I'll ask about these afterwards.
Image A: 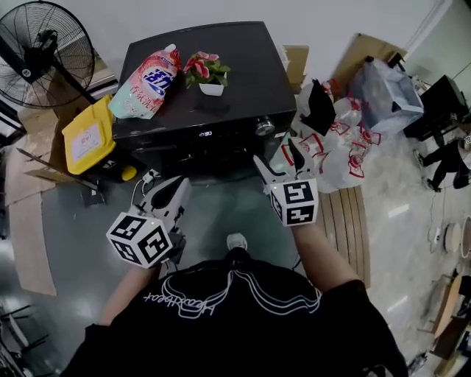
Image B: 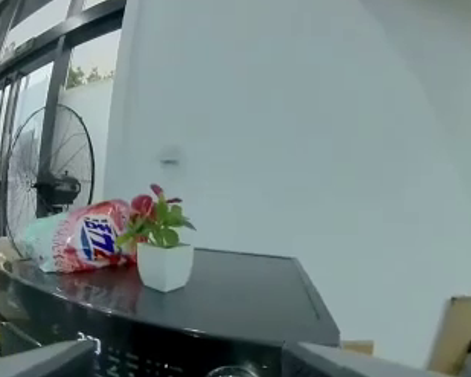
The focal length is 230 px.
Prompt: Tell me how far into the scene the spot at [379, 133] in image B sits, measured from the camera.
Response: About 94.9 centimeters

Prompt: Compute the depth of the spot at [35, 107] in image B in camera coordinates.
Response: About 167.5 centimeters

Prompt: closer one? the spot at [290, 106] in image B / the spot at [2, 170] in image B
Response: The spot at [290, 106] in image B

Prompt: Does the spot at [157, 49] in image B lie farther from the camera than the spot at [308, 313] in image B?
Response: Yes

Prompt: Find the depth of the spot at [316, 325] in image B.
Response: About 23.2 centimeters

